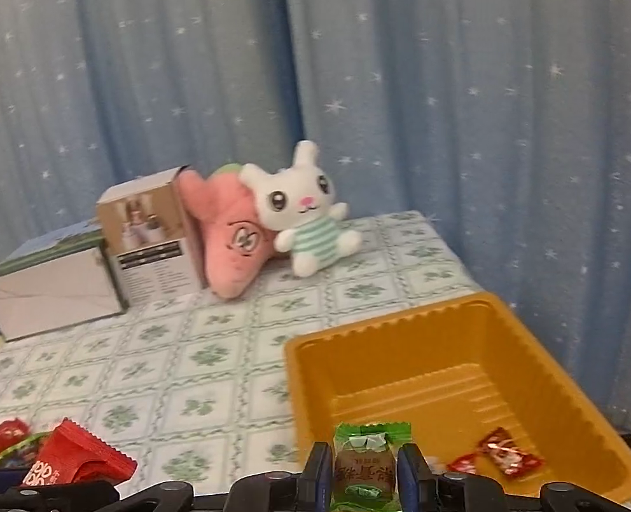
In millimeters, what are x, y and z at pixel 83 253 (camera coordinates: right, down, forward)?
(-365, -17, 689)

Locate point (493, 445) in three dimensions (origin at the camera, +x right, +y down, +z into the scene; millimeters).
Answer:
(140, 147, 335)

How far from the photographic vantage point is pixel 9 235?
3.854 ft

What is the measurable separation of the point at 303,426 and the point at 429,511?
0.270 m

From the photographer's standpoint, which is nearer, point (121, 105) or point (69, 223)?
point (121, 105)

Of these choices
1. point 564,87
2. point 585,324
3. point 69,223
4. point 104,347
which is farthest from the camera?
point 69,223

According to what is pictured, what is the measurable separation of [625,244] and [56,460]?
1.040 meters

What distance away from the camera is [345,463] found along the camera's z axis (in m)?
0.124

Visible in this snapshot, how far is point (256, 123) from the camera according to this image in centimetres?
84.0

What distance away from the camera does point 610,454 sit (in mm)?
249

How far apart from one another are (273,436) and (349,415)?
7.4 centimetres

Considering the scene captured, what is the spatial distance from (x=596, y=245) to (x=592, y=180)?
5.60 inches

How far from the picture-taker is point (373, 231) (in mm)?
820

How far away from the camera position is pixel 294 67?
2.714ft

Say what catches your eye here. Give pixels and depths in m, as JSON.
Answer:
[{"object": "green-wrapped candy", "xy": [369, 468], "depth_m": 0.122}]

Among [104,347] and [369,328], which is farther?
[104,347]

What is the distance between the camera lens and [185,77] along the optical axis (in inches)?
35.51

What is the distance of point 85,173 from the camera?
39.93 inches
